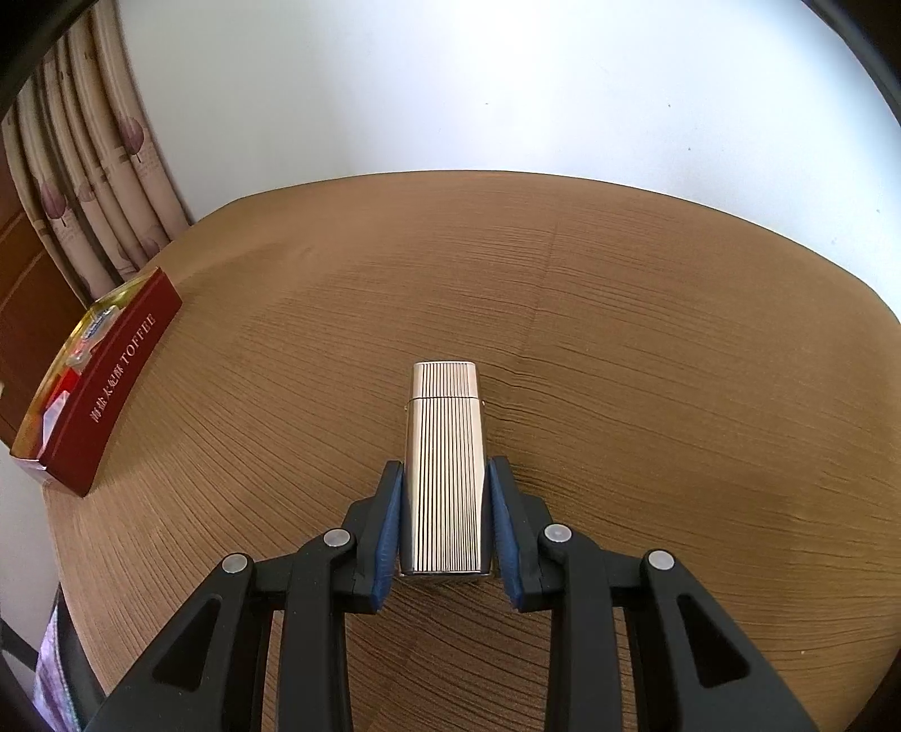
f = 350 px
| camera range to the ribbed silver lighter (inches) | 4.4 |
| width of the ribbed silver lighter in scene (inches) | 1.1 |
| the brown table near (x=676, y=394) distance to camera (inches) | 6.1 |
